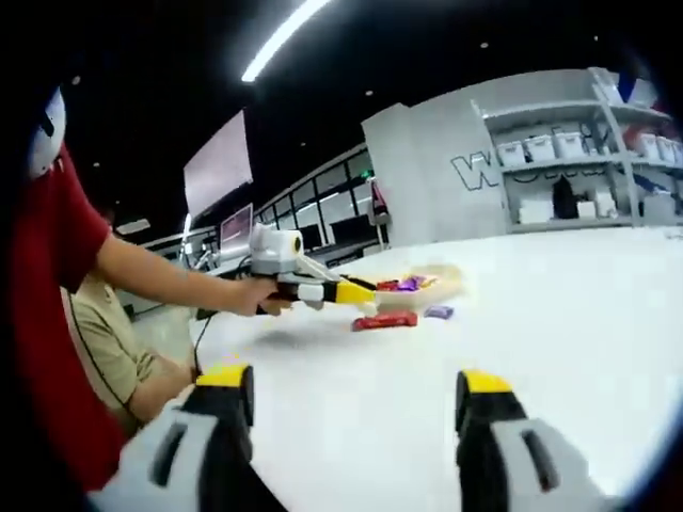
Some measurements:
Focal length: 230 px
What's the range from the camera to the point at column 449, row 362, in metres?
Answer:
Approx. 0.189 metres
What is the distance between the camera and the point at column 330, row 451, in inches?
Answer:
Approx. 4.5 inches
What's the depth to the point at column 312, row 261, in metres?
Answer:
Approx. 0.329 metres
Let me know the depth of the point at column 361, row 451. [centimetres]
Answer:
Approx. 11.0 centimetres
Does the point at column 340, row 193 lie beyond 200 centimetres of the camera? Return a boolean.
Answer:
True
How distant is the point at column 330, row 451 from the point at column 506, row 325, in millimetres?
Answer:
Approx. 230 millimetres
